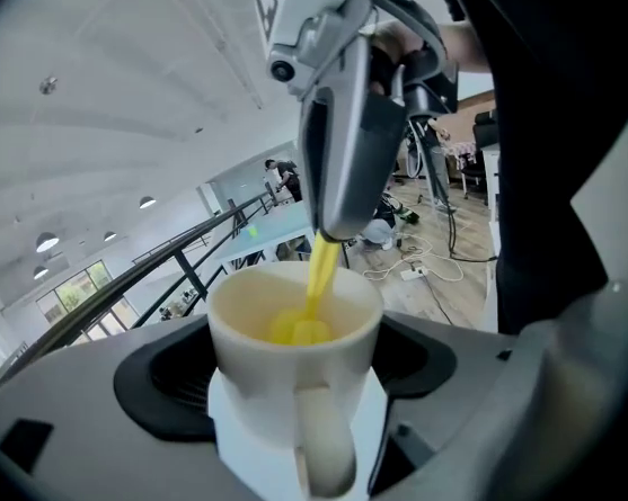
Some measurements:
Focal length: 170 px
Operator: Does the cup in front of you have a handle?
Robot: Yes, the cup has a handle.
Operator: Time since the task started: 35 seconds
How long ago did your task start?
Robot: My task started 35 seconds ago.
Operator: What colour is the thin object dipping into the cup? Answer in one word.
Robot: Yellow
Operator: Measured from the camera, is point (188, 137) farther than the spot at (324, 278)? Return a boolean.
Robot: true
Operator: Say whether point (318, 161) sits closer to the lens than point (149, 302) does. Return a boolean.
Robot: true
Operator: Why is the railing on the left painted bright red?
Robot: The railing on the left isn't bright red; it's black.
